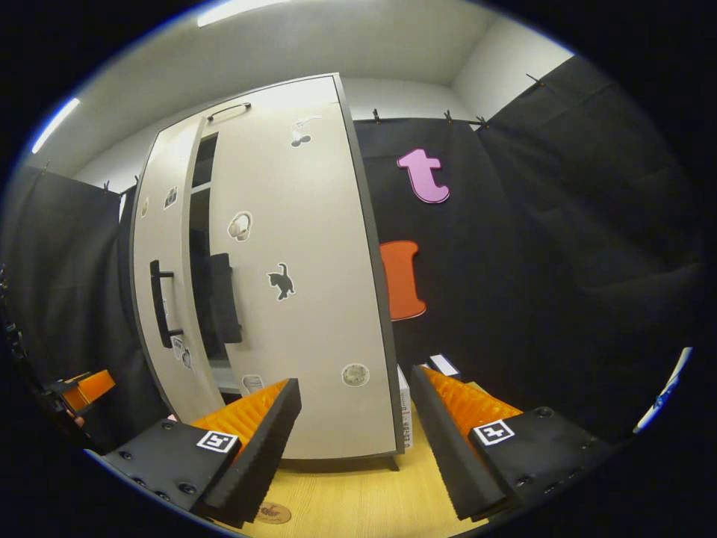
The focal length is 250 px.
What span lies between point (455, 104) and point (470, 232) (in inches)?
55.49

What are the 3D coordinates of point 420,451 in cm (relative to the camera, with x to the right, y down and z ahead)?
(18.8, 59.2, 48.0)

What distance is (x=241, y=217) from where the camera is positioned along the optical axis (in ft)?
1.255

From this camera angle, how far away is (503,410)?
76 millimetres

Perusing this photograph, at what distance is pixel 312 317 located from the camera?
0.364 meters

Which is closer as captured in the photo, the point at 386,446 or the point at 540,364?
the point at 386,446

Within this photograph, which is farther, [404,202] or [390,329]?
[404,202]

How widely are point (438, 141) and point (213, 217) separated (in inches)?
40.03

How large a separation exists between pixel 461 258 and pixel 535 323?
435 millimetres

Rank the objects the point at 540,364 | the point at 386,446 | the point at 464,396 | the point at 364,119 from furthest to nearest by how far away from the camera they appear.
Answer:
the point at 364,119, the point at 540,364, the point at 386,446, the point at 464,396

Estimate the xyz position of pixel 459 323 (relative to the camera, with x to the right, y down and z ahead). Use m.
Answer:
(0.385, 0.232, 0.827)

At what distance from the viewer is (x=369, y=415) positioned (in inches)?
13.67

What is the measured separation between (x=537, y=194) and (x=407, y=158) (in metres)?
0.576

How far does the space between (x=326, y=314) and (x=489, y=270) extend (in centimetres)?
73.3

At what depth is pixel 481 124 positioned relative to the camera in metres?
0.970

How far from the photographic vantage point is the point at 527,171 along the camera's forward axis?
29.41 inches

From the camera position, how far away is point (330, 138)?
39.5 cm

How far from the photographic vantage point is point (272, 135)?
40.0 centimetres

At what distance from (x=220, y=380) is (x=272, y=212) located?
1.370ft

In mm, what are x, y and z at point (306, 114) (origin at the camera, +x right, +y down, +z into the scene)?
(-105, -376, 404)

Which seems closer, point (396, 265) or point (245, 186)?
point (245, 186)

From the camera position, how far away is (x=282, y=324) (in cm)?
36.4

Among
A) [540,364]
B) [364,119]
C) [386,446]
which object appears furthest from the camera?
[364,119]
